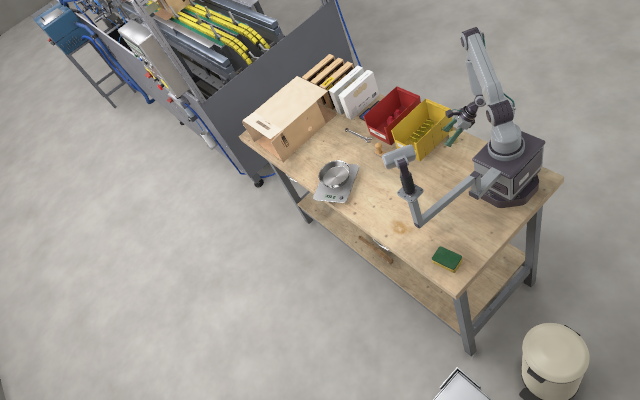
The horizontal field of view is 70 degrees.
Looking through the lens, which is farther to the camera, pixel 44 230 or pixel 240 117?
pixel 44 230

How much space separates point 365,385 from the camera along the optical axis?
2.41m

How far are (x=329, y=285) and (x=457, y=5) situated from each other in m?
2.90

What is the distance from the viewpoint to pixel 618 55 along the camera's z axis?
10.451ft

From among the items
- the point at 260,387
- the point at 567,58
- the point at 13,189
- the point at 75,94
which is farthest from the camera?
the point at 75,94

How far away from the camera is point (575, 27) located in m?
3.48

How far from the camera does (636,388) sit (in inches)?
79.81

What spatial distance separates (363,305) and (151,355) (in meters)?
1.43

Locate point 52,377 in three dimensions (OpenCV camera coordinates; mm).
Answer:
(-1829, 1213, 3100)

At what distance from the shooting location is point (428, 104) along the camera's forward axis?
2080 millimetres

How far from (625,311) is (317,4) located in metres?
4.11

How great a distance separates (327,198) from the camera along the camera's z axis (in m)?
2.04

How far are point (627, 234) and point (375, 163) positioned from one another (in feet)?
4.86

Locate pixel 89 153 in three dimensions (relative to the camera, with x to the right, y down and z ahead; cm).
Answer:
(-235.6, -47.5, 463.4)

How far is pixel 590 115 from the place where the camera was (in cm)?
296.4

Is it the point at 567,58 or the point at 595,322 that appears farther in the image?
the point at 567,58

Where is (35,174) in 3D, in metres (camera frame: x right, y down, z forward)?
(-2.966, -0.266, 4.728)

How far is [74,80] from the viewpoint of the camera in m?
5.77

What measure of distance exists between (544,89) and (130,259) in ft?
10.92

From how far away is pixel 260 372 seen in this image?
8.663ft

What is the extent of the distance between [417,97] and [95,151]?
3723 millimetres

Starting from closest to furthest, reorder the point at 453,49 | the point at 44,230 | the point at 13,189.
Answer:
the point at 453,49
the point at 44,230
the point at 13,189

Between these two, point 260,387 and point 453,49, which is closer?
point 260,387
